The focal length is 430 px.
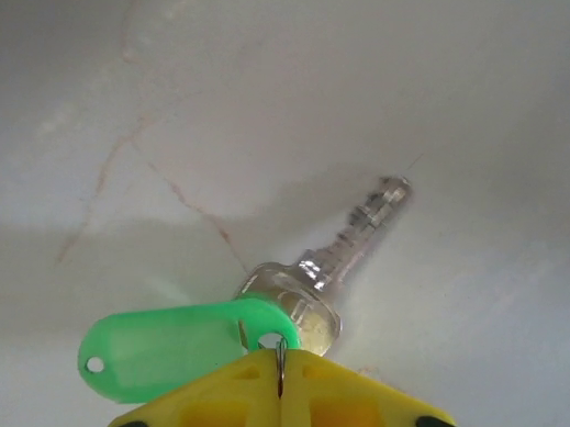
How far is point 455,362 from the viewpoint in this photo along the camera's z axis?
0.10 m

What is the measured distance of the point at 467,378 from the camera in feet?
0.34

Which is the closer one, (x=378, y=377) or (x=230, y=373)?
(x=230, y=373)

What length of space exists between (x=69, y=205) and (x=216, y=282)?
0.04 meters

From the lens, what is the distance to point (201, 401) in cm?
7.1

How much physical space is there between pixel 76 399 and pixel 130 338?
0.098 feet

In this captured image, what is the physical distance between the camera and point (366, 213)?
0.10 m

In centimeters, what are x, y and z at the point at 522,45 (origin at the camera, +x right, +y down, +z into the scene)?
(5.5, -3.9, 10.0)

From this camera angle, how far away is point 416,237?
104 millimetres

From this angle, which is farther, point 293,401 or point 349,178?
point 349,178

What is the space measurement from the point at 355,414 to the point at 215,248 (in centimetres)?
5.1

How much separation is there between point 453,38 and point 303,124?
1.57 inches

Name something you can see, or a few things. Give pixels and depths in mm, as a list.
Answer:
- green plastic tag [165, 346]: 97 mm
- green key [321, 299]: 105 mm

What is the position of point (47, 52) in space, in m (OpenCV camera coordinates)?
(-0.060, -0.041, 0.107)

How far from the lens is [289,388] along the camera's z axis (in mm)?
74

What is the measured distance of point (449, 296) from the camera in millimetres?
104

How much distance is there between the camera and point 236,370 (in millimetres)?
81
